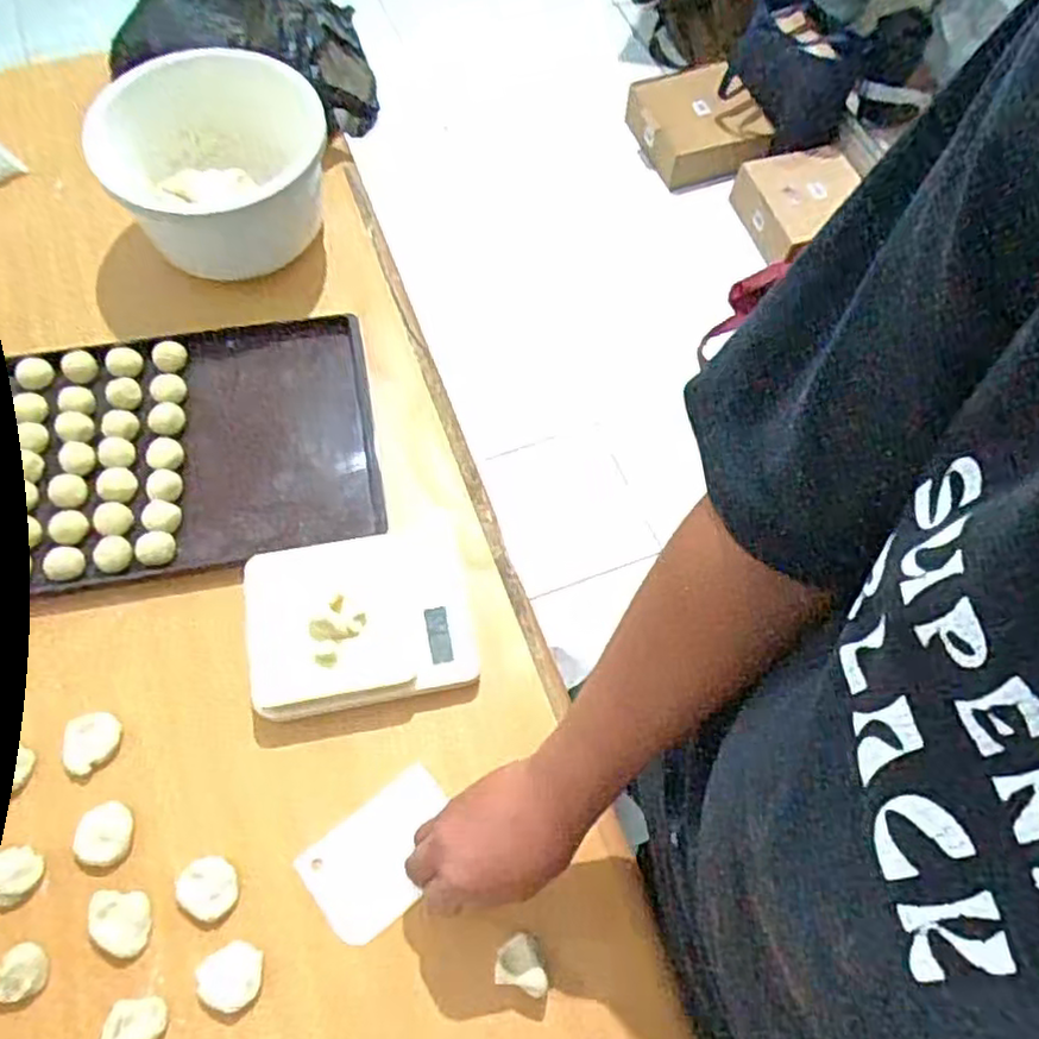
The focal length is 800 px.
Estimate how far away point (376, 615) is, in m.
0.626
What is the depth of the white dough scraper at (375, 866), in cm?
58.9
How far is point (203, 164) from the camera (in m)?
0.733
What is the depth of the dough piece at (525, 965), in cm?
54.6
